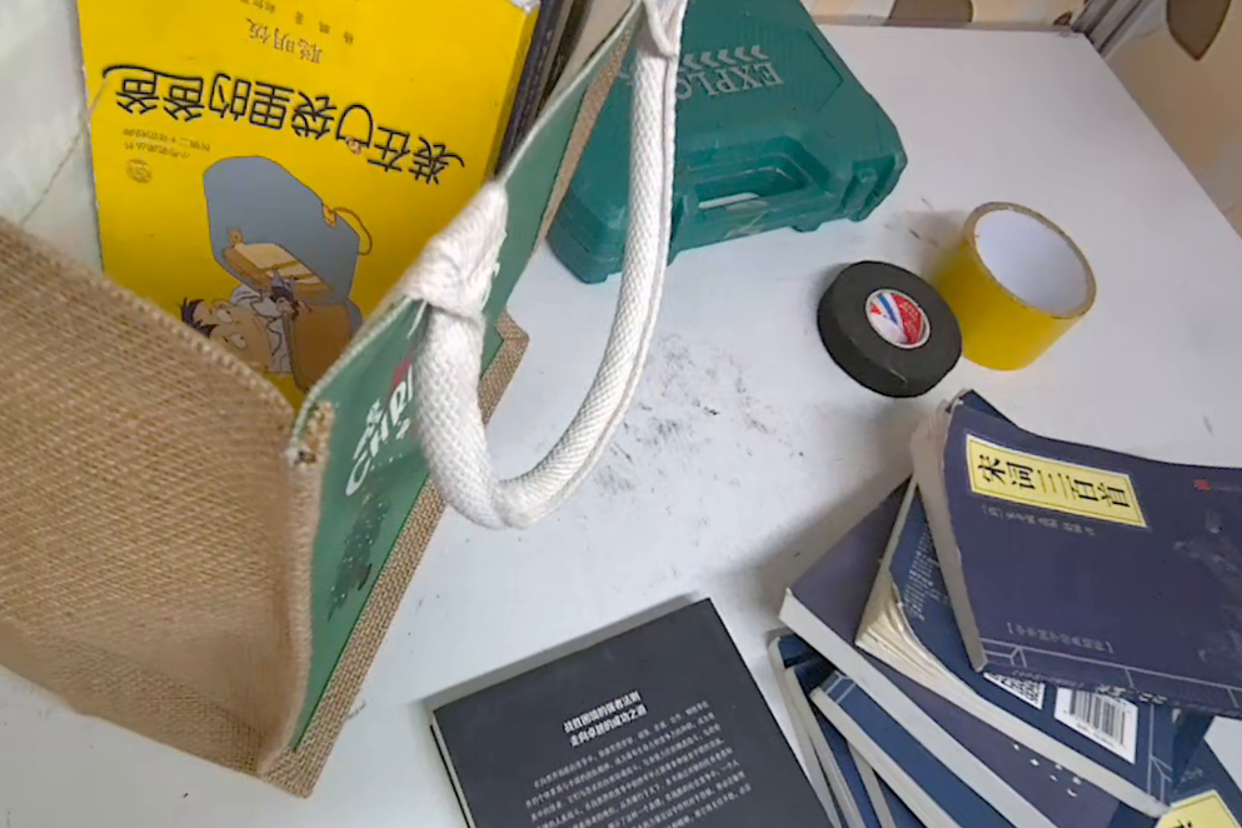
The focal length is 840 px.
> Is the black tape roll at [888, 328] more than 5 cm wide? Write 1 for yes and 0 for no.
1
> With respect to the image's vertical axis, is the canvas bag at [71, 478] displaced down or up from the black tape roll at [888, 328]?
down
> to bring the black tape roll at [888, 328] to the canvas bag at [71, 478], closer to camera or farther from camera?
closer
